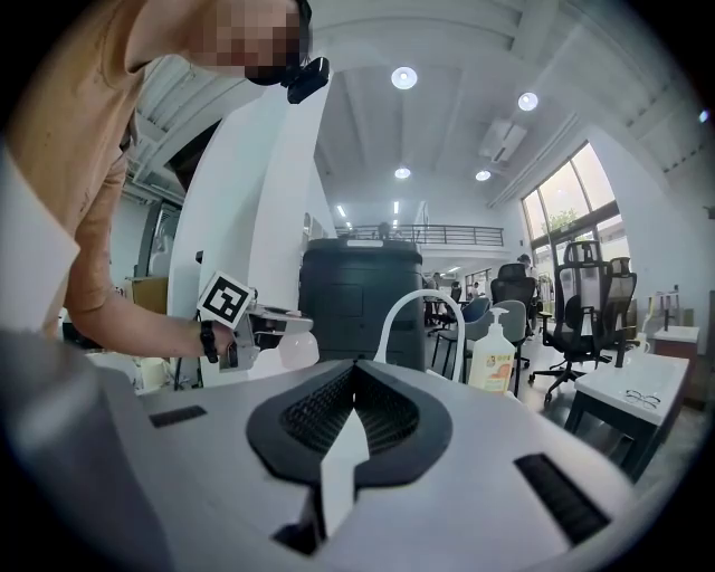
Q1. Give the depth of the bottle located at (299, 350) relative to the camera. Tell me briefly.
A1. 304 millimeters or so.

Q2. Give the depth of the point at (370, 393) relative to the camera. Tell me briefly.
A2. 86 millimeters or so.

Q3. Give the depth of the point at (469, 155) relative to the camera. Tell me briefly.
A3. 3769 millimeters or so.

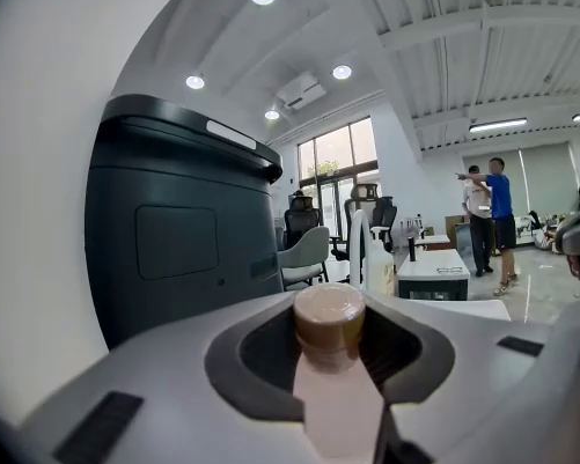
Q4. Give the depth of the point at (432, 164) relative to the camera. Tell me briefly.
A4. 3315 millimeters or so.

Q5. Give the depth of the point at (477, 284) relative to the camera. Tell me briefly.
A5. 1619 millimeters or so.

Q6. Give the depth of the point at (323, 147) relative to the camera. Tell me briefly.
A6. 5517 millimeters or so.

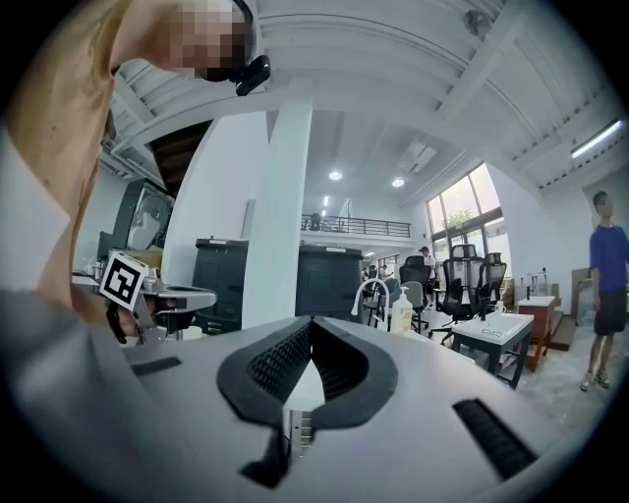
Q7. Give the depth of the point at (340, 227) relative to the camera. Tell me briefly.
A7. 6324 millimeters or so.

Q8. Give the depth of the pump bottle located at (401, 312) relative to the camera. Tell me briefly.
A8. 680 millimeters or so.

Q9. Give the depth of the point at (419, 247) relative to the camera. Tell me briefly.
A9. 5428 millimeters or so.

